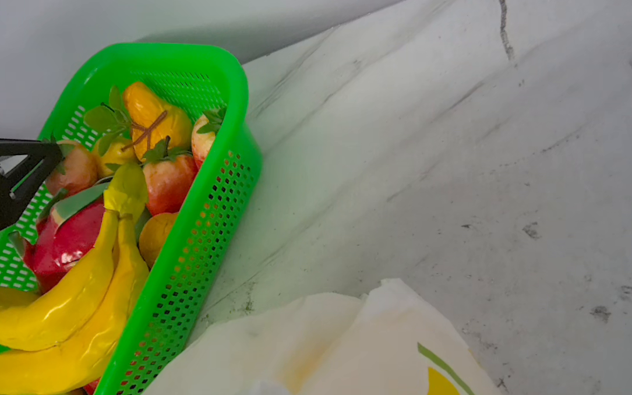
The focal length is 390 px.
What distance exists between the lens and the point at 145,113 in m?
0.370

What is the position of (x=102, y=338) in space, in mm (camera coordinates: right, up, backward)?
(-151, -93, -253)

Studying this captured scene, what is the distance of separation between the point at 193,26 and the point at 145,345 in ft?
1.059

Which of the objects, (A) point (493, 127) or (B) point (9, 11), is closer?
(A) point (493, 127)

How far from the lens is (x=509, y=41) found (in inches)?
12.96

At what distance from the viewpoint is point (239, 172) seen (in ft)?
1.068

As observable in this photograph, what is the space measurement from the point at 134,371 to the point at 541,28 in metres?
0.381

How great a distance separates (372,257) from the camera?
11.95 inches

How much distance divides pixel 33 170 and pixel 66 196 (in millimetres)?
37

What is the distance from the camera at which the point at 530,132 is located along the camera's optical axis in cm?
29.6

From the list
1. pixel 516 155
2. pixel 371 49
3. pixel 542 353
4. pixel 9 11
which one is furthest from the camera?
pixel 9 11

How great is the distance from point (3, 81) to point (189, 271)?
0.446 m

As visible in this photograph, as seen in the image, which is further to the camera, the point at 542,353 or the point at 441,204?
the point at 441,204

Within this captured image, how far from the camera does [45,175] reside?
32.0cm

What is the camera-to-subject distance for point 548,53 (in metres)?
0.314

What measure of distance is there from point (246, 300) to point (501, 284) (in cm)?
19.1

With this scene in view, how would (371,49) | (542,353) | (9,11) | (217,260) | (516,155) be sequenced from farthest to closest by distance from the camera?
(9,11)
(371,49)
(217,260)
(516,155)
(542,353)

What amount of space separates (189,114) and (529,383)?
1.157 feet

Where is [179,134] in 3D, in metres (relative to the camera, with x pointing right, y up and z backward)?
(-0.136, 0.057, -0.375)

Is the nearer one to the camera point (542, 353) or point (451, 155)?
point (542, 353)

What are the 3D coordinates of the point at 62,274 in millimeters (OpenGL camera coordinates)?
(-225, -64, -316)

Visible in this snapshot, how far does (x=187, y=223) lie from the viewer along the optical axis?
0.266 m

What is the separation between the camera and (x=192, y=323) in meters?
0.323
